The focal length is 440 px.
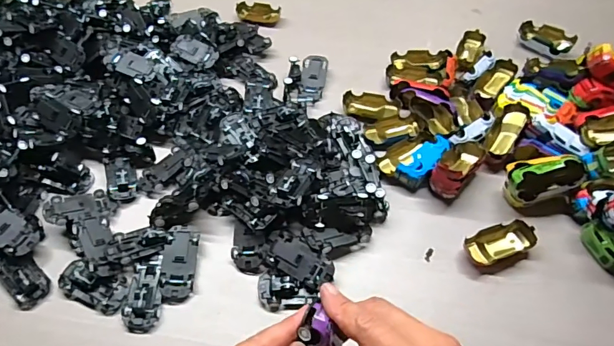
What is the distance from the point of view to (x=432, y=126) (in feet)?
1.649

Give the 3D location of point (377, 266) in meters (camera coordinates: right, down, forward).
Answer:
(0.062, 0.084, 0.409)

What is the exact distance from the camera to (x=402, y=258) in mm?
414

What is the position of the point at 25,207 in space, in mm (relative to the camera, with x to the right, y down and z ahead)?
(-283, 34, 428)

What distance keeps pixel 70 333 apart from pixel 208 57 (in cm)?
32.8

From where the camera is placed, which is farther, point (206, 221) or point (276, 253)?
point (206, 221)

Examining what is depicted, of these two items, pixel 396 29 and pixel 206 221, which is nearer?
pixel 206 221

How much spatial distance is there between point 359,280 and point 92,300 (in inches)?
9.19

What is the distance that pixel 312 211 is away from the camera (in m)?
0.401

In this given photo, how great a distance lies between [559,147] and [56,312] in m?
0.497

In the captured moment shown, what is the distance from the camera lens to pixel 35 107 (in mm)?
456

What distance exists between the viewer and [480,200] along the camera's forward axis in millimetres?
453

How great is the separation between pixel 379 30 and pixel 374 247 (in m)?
0.324

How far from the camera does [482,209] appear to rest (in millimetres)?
447

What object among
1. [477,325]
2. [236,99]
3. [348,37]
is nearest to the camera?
[477,325]

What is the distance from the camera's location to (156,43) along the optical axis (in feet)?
1.809

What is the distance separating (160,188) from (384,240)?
22.6cm

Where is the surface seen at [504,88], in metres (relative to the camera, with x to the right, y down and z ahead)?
(0.222, -0.096, 0.511)

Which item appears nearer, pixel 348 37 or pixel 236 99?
pixel 236 99

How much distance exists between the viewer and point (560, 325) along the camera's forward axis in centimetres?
38.3

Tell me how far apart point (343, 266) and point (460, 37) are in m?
0.353

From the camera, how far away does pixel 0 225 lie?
39.1 cm

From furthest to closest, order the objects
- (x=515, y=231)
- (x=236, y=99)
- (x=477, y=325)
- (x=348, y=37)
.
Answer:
(x=348, y=37) > (x=236, y=99) > (x=515, y=231) > (x=477, y=325)
